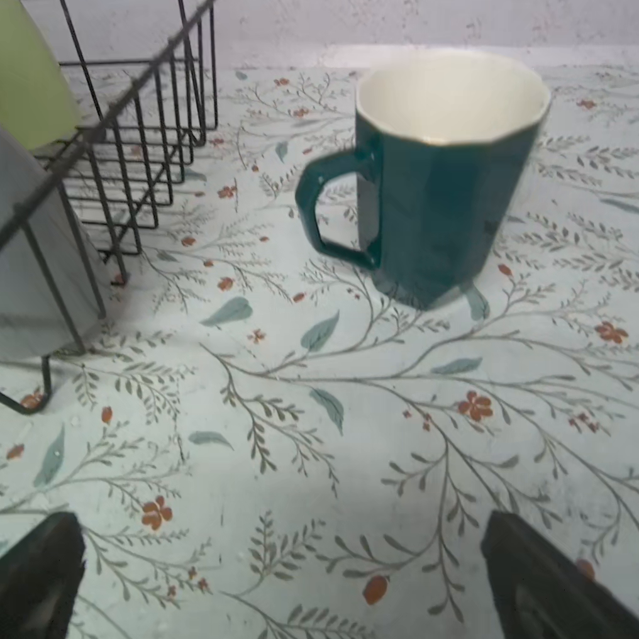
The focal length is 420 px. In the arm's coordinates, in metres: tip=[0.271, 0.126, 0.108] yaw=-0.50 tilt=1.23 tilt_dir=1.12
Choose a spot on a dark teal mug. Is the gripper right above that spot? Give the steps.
Dark teal mug: pixel (438, 191)
Spot straight below the gripper: (319, 616)
Gap right in the image ≈ 0.067 m
Gap up in the image ≈ 0.126 m
Image right, in the arm's axes = (cos(yaw), sin(yaw)) = (cos(-0.50), sin(-0.50)) = (0.878, -0.479)
Image up, in the arm's axes = (-sin(yaw), cos(yaw)) = (0.479, 0.878)
Move = gap right × image right + gap up × image up = 0.067 × (0.878, -0.479) + 0.126 × (0.479, 0.878) = (0.119, 0.079) m
New position = tip + move = (0.271, 0.126) + (0.119, 0.079) = (0.390, 0.205) m
Distance to move = √(0.119² + 0.079²) = 0.143 m
Lined up (within 0.02 m)? 0.143 ≥ 0.02, so no
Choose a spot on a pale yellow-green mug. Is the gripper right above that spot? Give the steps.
Pale yellow-green mug: pixel (5, 66)
Spot straight below the gripper: (319, 616)
Gap right in the image ≈ -0.224 m
Gap up in the image ≈ 0.337 m
Image right, in the arm's axes = (cos(yaw), sin(yaw)) = (cos(-0.50), sin(-0.50)) = (0.878, -0.479)
Image up, in the arm's axes = (-sin(yaw), cos(yaw)) = (0.479, 0.878)
Move = gap right × image right + gap up × image up = -0.224 × (0.878, -0.479) + 0.337 × (0.479, 0.878) = (-0.035, 0.403) m
New position = tip + move = (0.271, 0.126) + (-0.035, 0.403) = (0.236, 0.529) m
Distance to move = √((-0.035)² + 0.403²) = 0.405 m
Lined up (within 0.02 m)? 0.405 ≥ 0.02, so no
